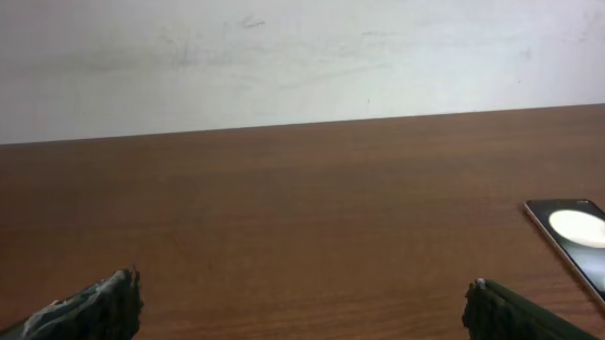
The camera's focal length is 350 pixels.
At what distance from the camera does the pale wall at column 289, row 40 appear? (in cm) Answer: The camera is 55.3 centimeters from the pale wall at column 289, row 40.
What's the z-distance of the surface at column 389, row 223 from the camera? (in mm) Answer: It's 379 millimeters away.
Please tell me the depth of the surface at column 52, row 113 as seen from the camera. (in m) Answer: Estimated at 0.598 meters.
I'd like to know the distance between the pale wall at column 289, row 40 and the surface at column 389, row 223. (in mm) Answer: About 333 millimeters apart.
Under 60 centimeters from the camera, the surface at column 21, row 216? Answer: yes
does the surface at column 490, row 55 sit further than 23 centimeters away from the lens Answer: yes
